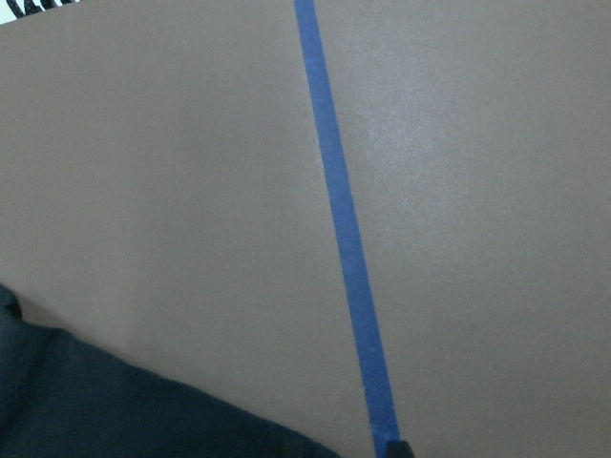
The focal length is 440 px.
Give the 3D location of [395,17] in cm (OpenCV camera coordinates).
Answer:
(4.5, -10.6, 22.3)

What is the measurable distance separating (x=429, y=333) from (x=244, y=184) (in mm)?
104

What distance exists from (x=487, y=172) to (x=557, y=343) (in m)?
0.073

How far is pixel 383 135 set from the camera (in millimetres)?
203

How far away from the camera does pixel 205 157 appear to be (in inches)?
8.49

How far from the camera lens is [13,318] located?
203 millimetres

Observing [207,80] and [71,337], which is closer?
[71,337]

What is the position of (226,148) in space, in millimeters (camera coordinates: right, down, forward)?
(-39, -39, 215)

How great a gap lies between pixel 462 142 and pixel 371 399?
11.5 centimetres

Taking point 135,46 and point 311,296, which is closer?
point 311,296

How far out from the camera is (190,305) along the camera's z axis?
19.2 cm

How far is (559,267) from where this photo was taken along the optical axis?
0.171 meters

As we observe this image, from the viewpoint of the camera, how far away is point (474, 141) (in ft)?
0.637

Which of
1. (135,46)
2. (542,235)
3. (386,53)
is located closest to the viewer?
(542,235)

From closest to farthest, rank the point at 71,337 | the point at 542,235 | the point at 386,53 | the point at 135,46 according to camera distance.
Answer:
the point at 542,235, the point at 71,337, the point at 386,53, the point at 135,46

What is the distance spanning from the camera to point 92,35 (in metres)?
0.256

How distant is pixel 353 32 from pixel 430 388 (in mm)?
172

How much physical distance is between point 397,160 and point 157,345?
0.133 m

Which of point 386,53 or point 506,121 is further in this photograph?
point 386,53

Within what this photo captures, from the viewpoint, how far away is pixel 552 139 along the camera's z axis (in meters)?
0.188

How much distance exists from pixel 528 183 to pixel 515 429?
96 millimetres

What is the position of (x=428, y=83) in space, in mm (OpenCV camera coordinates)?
(57, -68, 208)

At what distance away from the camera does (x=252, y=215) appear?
7.93 inches
